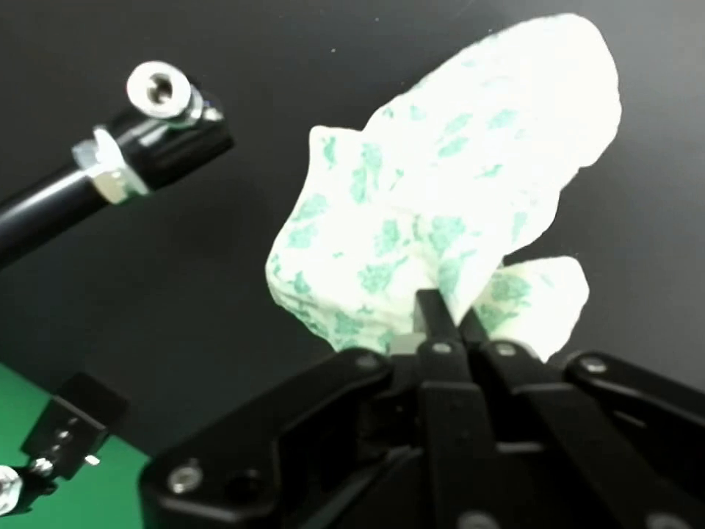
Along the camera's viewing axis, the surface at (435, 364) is twelve centimetres out.
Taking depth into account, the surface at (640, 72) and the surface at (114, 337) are thirty-nine centimetres apart.
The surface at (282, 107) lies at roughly thirty-four centimetres from the camera.
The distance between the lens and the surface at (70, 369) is forty-one centimetres.
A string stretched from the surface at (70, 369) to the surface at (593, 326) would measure thirty-eight centimetres.
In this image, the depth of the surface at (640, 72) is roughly thirty-one centimetres.
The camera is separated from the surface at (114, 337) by forty centimetres.
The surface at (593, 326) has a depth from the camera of thirty-six centimetres.
